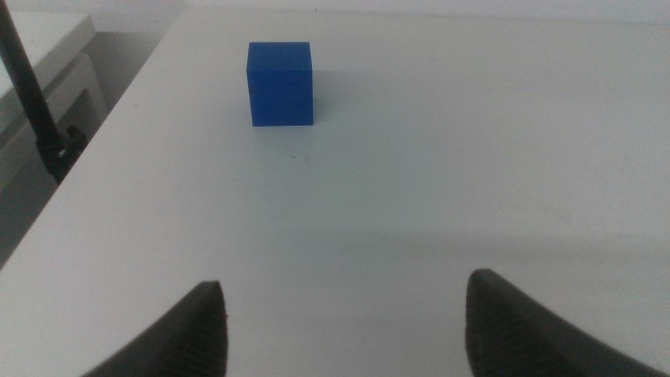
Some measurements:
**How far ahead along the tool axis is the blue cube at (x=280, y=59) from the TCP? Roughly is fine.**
~29 centimetres

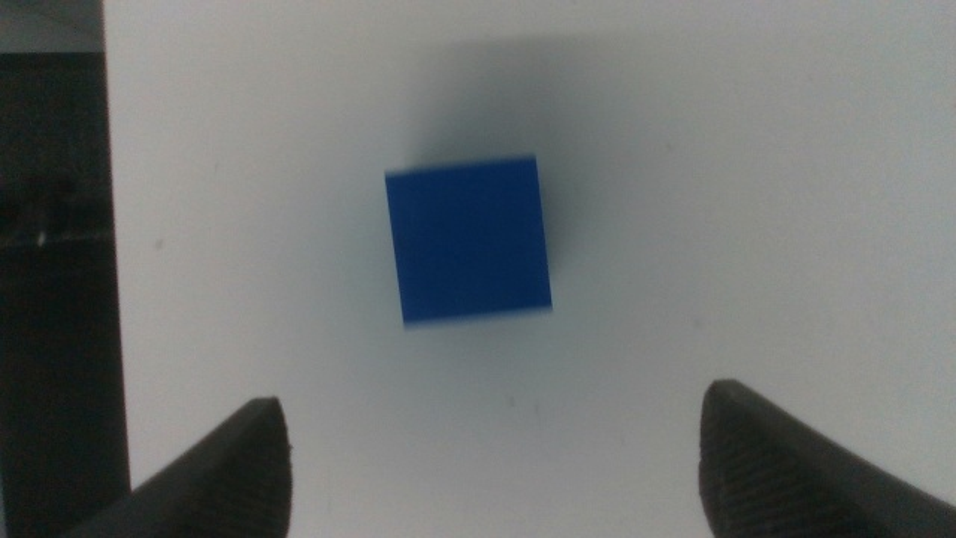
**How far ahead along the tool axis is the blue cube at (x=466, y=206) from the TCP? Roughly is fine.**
~11 centimetres

